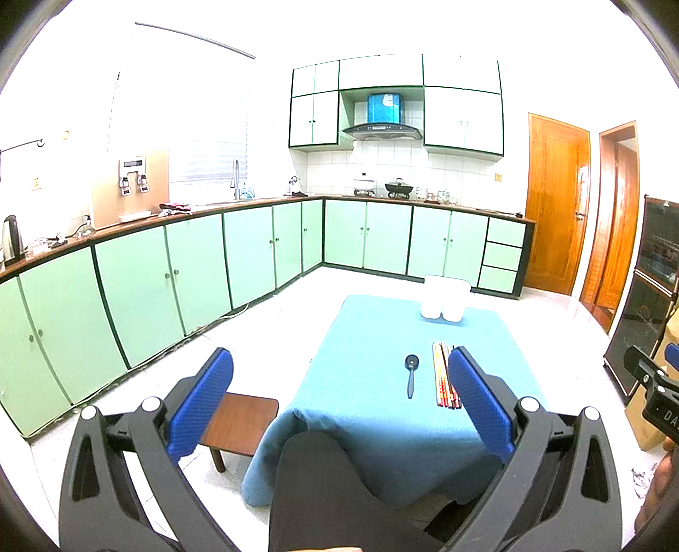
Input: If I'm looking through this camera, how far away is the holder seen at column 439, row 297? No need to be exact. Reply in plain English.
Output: Its depth is about 0.8 m.
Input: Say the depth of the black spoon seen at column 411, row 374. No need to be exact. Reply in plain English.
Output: About 0.6 m from the camera.
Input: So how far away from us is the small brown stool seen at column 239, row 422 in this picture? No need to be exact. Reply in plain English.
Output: The small brown stool seen at column 239, row 422 sits about 0.7 m away.
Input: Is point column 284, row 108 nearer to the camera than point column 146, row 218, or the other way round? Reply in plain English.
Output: It's point column 146, row 218.
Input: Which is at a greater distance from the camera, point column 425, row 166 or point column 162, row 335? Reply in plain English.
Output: That's point column 425, row 166.
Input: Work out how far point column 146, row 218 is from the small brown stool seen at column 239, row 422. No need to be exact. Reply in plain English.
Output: It's about 1.2 m.
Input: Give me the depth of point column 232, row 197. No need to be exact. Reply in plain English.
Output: Looks like 2.1 m.
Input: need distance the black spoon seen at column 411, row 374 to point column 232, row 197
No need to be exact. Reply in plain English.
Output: That's roughly 2.2 m.
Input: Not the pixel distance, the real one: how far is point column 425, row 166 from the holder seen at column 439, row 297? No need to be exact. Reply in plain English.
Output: Close to 2.3 m.
